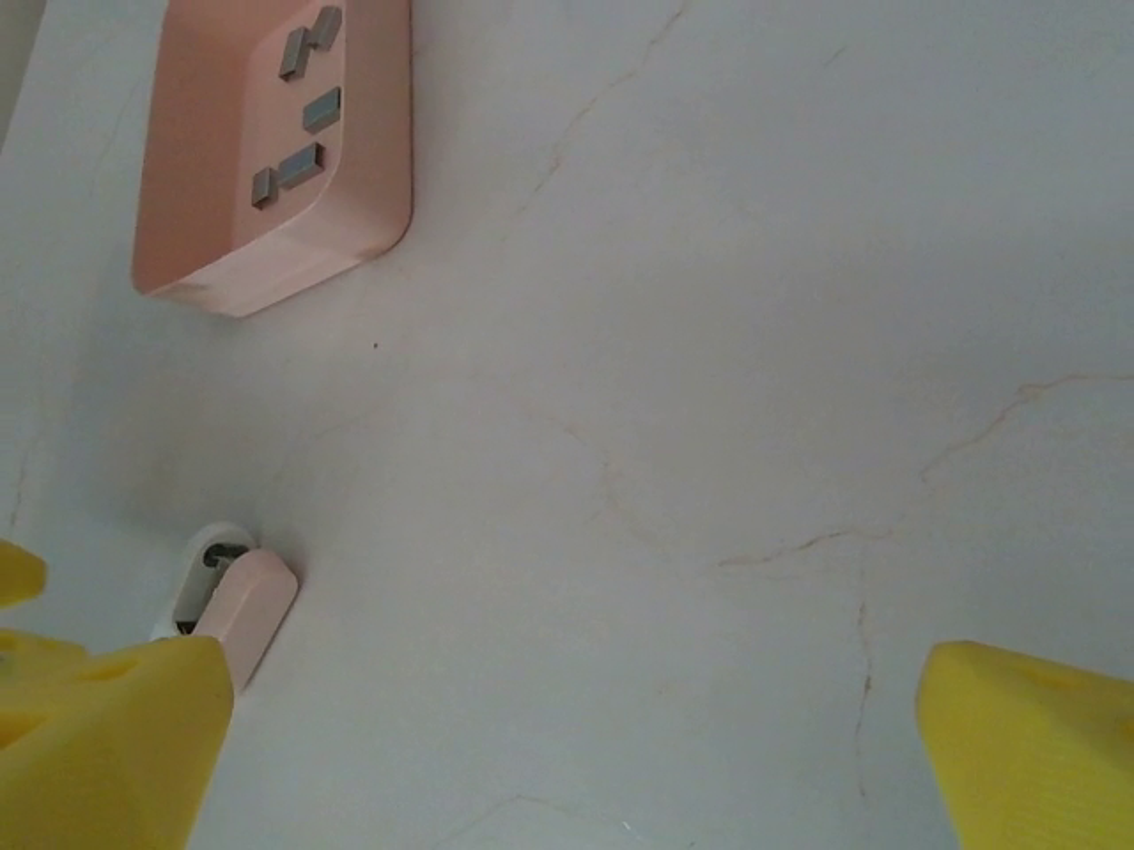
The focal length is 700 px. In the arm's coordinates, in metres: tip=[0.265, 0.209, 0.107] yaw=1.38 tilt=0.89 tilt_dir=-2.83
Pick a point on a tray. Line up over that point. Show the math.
Tray: at (266, 266)
Where the gripper would land: (765, 652)
Offset right in the picture ≈ -0.178 m
Offset up in the picture ≈ 0.141 m
Picture right, in the arm's axes = (cos(yaw), sin(yaw)) = (cos(1.38), sin(1.38)) = (0.190, 0.982)
Picture up, in the arm's axes = (-sin(yaw), cos(yaw)) = (-0.982, 0.190)
Move = offset right × picture right + offset up × picture up = -0.178 × (0.190, 0.982) + 0.141 × (-0.982, 0.190) = (-0.172, -0.148) m
Target = tip + move = (0.265, 0.209) + (-0.172, -0.148) = (0.093, 0.061) m
Length of the move = √((-0.172)² + (-0.148)²) = 0.227 m
Lined up already (within 0.02 m)? 0.227 ≥ 0.02, so no
